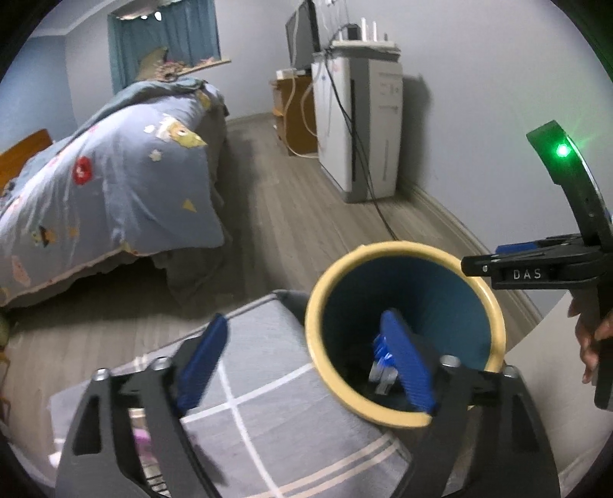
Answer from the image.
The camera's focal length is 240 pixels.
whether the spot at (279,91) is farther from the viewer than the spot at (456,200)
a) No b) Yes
b

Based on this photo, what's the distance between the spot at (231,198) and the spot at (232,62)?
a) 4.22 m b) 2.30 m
b

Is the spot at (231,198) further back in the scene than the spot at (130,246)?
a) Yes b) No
a

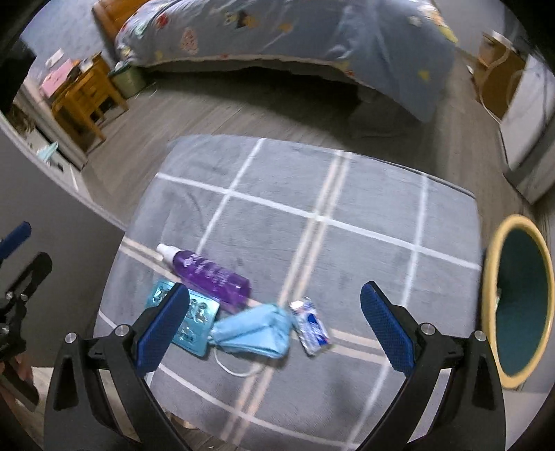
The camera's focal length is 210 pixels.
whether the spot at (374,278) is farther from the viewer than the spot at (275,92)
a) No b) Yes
a

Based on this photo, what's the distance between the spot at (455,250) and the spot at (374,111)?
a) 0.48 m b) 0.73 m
a

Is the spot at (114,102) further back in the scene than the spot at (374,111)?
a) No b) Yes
b

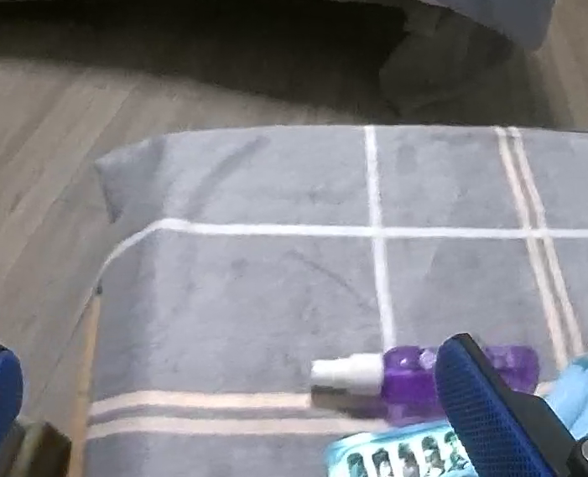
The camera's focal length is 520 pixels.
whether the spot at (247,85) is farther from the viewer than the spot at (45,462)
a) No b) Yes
b

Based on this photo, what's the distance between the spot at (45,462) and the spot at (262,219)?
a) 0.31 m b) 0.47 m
a

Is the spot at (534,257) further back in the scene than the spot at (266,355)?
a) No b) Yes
b

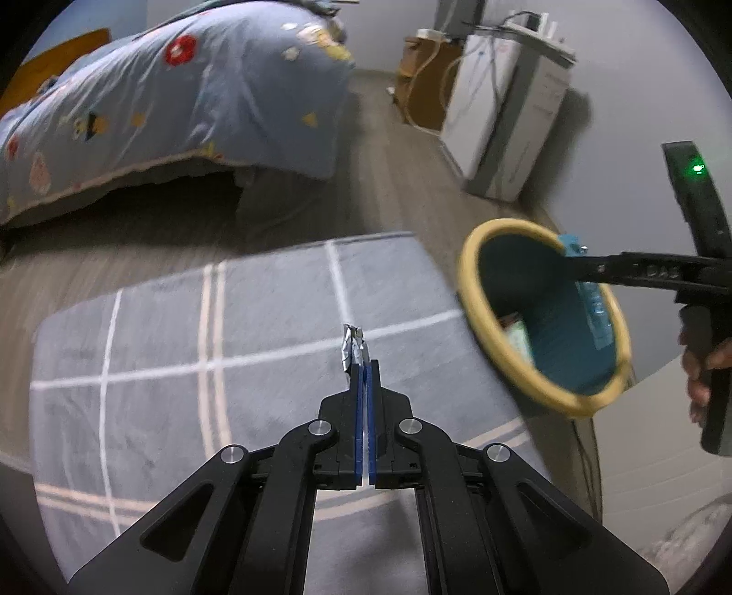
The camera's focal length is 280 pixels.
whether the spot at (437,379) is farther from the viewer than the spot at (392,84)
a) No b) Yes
a

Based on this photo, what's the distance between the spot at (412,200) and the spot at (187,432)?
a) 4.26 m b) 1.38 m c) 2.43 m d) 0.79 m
d

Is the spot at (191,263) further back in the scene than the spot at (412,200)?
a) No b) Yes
a

